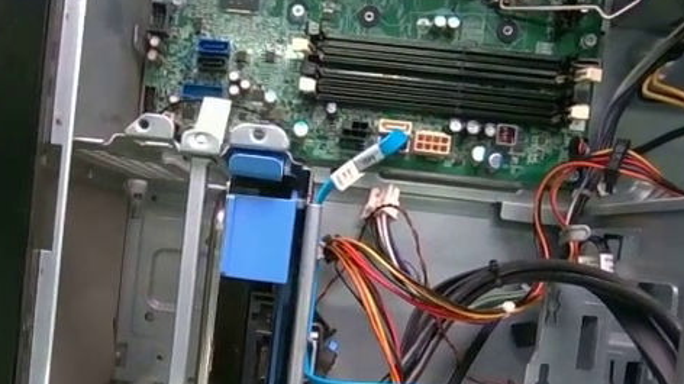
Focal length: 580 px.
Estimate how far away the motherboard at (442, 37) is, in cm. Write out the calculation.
True size ≈ 24.6 cm
Edge pixels: (153, 19), (600, 47)
Size in the image = √((600 - 153)² + (47 - 19)²) = 448 px
Distance = focal length × true size / size in the image = 580 × 24.6 / 448 = 31.8 cm
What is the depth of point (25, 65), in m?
0.166
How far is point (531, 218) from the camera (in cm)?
31.9
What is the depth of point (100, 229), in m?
0.287
